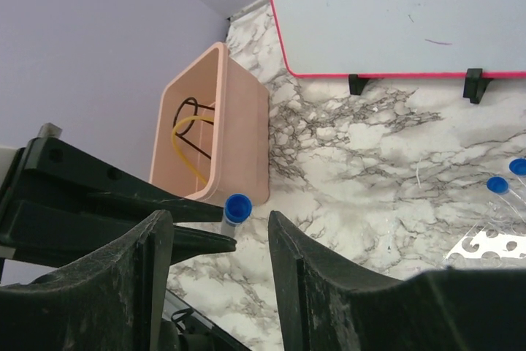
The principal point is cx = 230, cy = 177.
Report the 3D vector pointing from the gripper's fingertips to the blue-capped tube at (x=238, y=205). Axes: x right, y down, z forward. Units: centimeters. (0.9, -0.5, 0.8)
